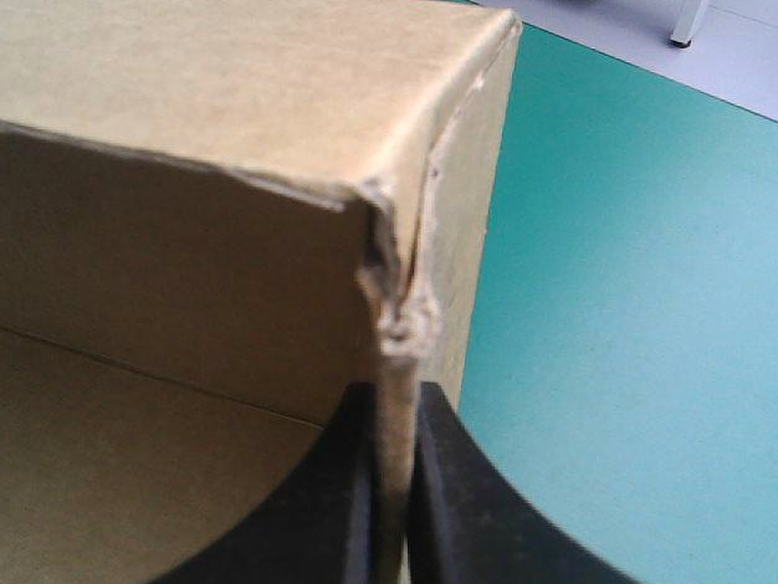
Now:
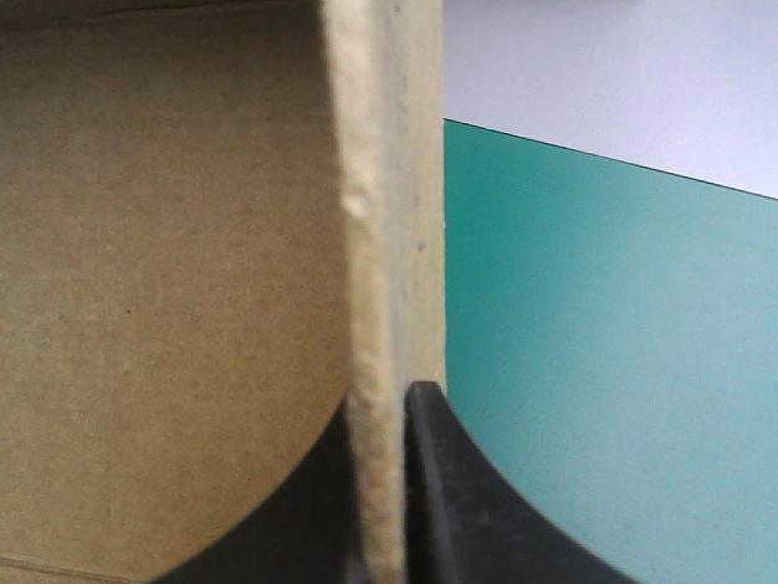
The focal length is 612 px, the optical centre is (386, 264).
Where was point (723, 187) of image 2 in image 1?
out of view
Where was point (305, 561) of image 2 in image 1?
on the gripper
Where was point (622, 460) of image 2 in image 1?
[616, 508]
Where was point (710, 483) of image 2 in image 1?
out of view
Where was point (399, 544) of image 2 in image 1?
moved
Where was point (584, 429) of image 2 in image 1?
[558, 440]
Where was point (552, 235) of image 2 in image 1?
[560, 147]
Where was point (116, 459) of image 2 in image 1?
out of view
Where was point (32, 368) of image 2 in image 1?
out of view
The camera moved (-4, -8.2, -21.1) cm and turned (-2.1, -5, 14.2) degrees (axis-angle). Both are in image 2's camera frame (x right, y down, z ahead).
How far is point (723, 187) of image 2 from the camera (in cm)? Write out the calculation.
Same point in image 1: out of view, so can't triangulate
Estimated depth ~ 54.4 cm
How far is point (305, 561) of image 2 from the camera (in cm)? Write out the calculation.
Same point in image 1: it moves with the camera, so can't triangulate
Estimated depth ~ 6.4 cm
